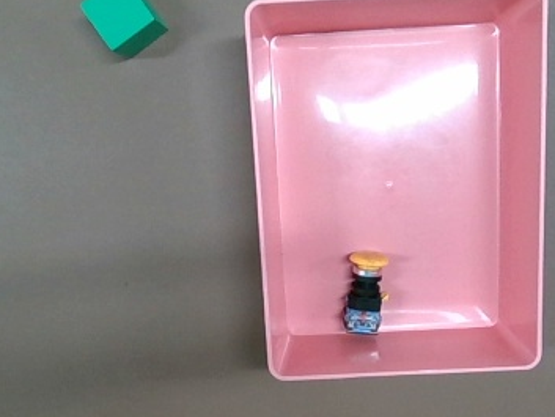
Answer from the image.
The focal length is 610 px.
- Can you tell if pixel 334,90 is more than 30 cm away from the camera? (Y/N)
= Y
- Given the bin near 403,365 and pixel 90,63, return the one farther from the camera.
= pixel 90,63
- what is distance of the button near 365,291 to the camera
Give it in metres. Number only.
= 0.588
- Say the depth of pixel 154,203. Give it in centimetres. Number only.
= 62.4
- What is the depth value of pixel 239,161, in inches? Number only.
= 24.1
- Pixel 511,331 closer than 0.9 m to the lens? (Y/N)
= Y
